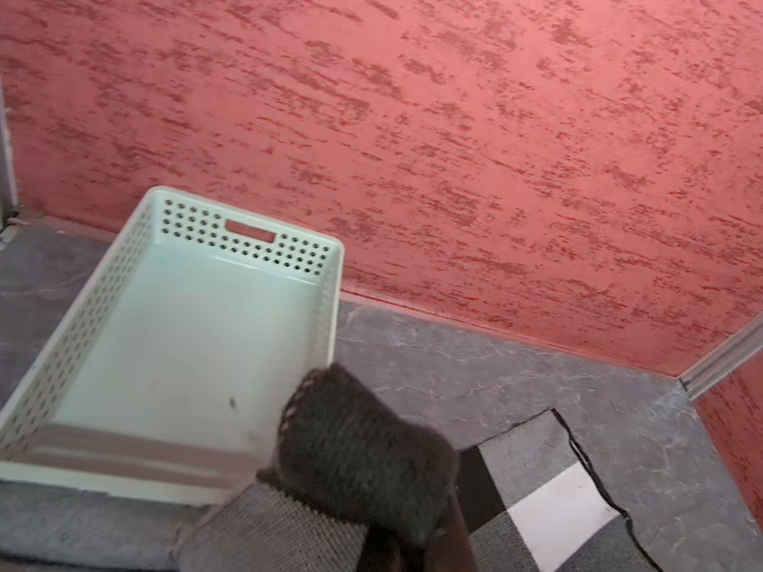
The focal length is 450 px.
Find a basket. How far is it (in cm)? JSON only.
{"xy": [143, 409], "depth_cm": 46.0}
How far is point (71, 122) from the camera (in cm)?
51.5
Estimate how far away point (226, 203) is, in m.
0.595
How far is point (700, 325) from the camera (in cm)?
82.3
